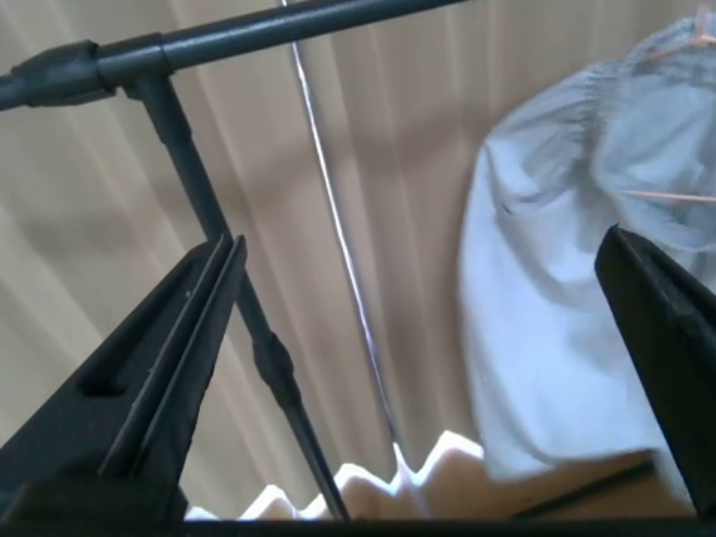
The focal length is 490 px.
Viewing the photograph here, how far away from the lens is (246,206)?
585mm

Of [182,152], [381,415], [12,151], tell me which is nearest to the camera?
[182,152]

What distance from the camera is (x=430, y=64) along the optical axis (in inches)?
21.20

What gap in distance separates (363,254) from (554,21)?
36.0 centimetres

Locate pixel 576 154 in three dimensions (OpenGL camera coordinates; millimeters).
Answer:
(180, 94, -389)

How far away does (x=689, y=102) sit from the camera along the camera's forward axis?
0.318 metres

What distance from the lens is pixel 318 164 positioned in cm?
55.7

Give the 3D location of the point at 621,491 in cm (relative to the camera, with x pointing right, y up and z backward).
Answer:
(56.9, -48.2, -101.1)

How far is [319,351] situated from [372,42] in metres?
0.446

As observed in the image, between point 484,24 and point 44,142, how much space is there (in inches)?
18.41

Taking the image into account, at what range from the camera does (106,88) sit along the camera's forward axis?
0.301 metres

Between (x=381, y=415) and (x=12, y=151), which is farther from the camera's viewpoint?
(x=381, y=415)

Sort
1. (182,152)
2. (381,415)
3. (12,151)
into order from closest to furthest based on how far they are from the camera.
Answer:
(182,152) → (12,151) → (381,415)

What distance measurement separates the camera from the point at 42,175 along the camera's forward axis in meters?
0.509

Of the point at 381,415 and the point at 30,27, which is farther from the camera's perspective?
the point at 381,415

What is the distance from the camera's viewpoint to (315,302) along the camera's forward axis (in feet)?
2.246

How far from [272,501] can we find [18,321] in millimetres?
630

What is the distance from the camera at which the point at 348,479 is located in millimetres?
1025

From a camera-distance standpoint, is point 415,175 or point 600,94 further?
point 415,175

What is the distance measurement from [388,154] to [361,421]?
0.502 meters

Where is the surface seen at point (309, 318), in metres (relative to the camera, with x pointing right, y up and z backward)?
(-0.070, -0.072, -0.708)

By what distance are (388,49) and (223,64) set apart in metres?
0.174

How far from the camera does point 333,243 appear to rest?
2.052ft
